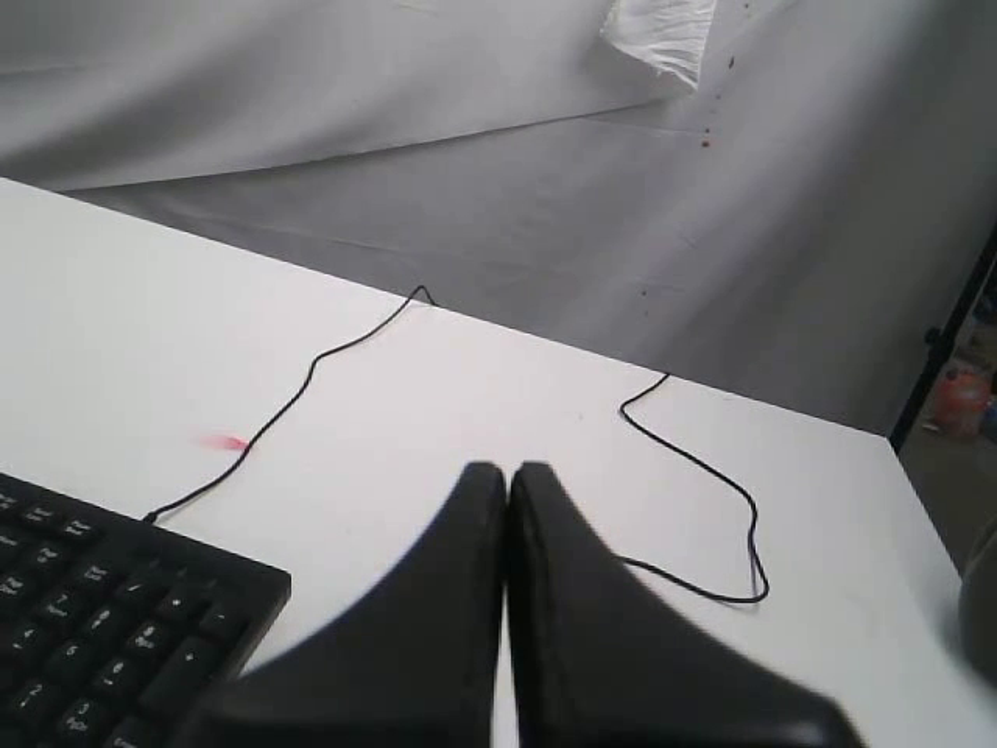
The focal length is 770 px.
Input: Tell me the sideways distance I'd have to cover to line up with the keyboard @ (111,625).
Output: I'd say 15.1 cm to the left.
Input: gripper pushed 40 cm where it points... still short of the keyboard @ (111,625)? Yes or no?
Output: No.
